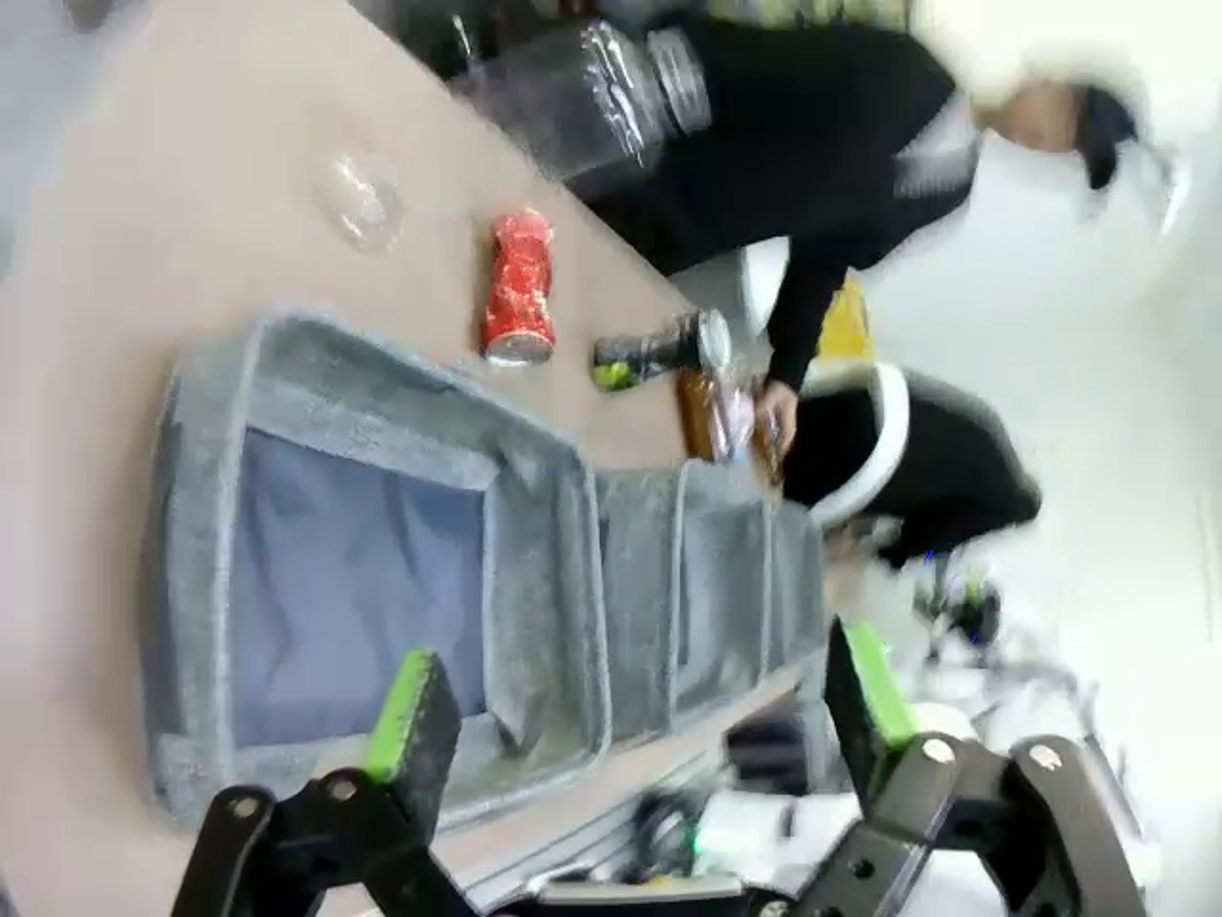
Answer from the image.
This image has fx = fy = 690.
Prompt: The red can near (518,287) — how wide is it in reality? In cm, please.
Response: 4.7 centimetres or so.

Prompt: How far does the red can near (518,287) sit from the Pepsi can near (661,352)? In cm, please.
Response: Approximately 17.6 centimetres.

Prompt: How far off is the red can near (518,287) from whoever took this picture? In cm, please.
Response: The camera is 50.5 centimetres from the red can near (518,287).

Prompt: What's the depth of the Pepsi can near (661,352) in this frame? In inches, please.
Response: Roughly 25.0 inches from the viewpoint.

